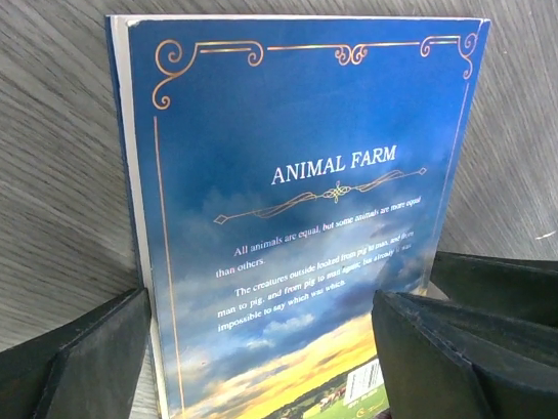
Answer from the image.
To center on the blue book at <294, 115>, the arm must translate right.
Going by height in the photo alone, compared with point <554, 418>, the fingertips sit higher.
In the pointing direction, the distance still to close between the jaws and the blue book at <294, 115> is 1.5 in.
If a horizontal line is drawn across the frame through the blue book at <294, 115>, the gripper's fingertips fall below it.
